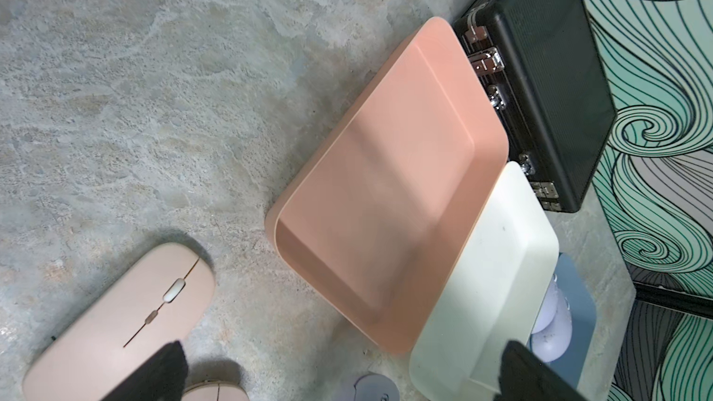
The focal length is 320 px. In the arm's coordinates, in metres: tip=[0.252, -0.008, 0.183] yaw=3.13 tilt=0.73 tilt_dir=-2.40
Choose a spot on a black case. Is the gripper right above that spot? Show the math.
Black case: at (524, 34)
Going straight down, the gripper lands at: (215, 246)
Gap right in the image: about 0.318 m
Gap up in the image: about 0.198 m
Image right, in the arm's axes = (cos(yaw), sin(yaw)) = (cos(3.13), sin(3.13)) = (-1.000, 0.012)
Image up, in the arm's axes = (-sin(yaw), cos(yaw)) = (-0.012, -1.000)
Move = gap right * image right + gap up * image up = 0.318 * (-1.000, 0.012) + 0.198 * (-0.012, -1.000) = (-0.320, -0.194) m
Target = tip + move = (0.252, -0.008) + (-0.320, -0.194) = (-0.068, -0.202) m
Distance to move = sqrt((-0.320)^2 + (-0.194)^2) = 0.374 m
Lined up (within 0.02 m)? 0.374 >= 0.02, so no
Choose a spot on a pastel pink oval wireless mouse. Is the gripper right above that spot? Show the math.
Pastel pink oval wireless mouse: at (151, 309)
Going straight down, the gripper lands at: (215, 246)
Gap right in the image: about -0.043 m
Gap up in the image: about -0.029 m
Image right, in the arm's axes = (cos(yaw), sin(yaw)) = (cos(3.13), sin(3.13)) = (-1.000, 0.012)
Image up, in the arm's axes = (-sin(yaw), cos(yaw)) = (-0.012, -1.000)
Move = gap right * image right + gap up * image up = -0.043 * (-1.000, 0.012) + (-0.029) * (-0.012, -1.000) = (0.043, 0.028) m
Target = tip + move = (0.252, -0.008) + (0.043, 0.028) = (0.295, 0.020) m
Distance to move = sqrt(0.043^2 + 0.028^2) = 0.051 m
Lined up (within 0.02 m)? 0.051 >= 0.02, so no
